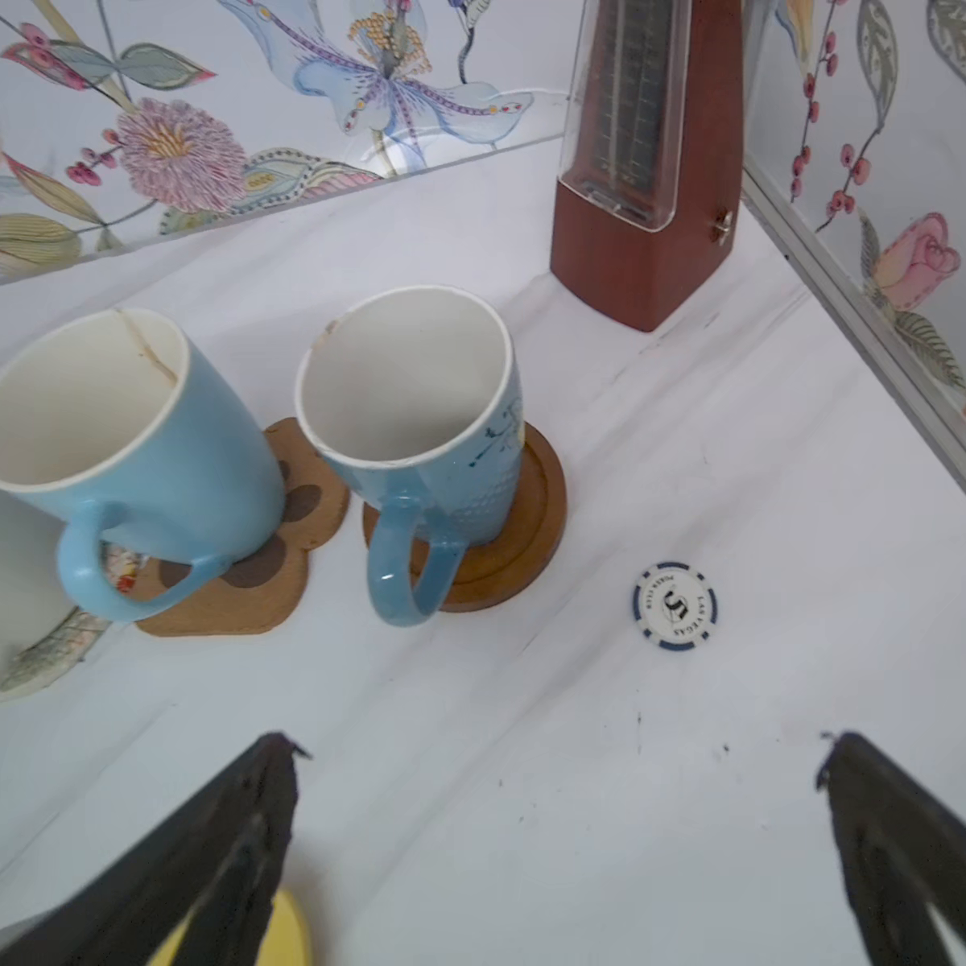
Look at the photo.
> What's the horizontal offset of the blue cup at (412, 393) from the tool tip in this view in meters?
Left 0.063 m.
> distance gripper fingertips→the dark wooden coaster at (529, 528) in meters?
0.184 m.
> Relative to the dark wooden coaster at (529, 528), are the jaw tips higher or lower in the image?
Lower.
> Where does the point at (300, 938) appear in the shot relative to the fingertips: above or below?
Below.
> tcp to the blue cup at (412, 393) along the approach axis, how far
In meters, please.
0.175 m.
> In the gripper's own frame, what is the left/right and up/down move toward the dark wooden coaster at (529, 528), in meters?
Left 0.010 m, down 0.068 m.
